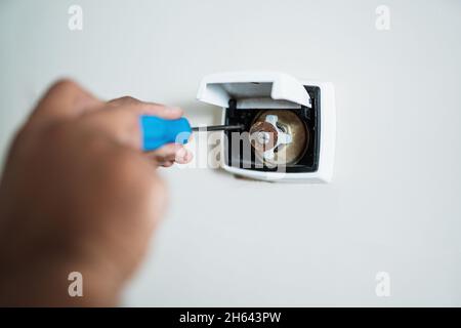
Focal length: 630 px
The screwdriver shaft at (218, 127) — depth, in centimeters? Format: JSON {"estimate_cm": 59.7}
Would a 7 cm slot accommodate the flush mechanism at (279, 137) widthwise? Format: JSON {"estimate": true}
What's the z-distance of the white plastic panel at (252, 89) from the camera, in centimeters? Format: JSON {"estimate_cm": 58.7}
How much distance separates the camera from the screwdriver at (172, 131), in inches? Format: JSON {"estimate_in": 20.5}
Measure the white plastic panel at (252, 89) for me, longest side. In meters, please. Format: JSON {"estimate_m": 0.097}
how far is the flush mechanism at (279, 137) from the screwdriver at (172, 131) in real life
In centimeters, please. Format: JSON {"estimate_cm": 10.9}
